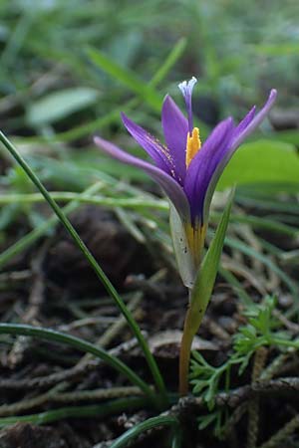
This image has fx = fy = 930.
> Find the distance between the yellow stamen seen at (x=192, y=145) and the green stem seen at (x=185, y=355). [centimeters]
3.8
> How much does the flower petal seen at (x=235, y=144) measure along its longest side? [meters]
0.023
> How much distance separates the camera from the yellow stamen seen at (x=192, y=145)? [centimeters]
16.0
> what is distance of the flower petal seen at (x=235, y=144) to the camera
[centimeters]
14.8
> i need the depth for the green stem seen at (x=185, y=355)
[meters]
0.168
